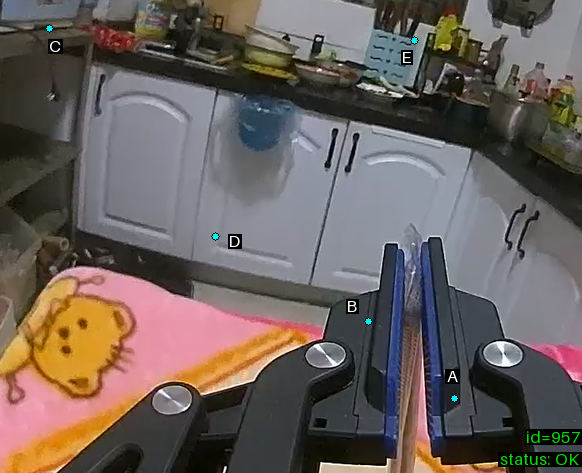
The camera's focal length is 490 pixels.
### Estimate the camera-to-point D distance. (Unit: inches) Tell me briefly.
About 64.0 inches from the camera.

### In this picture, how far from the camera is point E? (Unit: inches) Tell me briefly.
It's 72.2 inches away.

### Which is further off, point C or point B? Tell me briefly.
Farther: point C

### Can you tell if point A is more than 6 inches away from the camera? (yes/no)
no

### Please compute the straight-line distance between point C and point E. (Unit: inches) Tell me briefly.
roughly 55.0 inches

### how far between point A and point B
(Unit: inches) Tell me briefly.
Roughly 1.0 inches in a straight line.

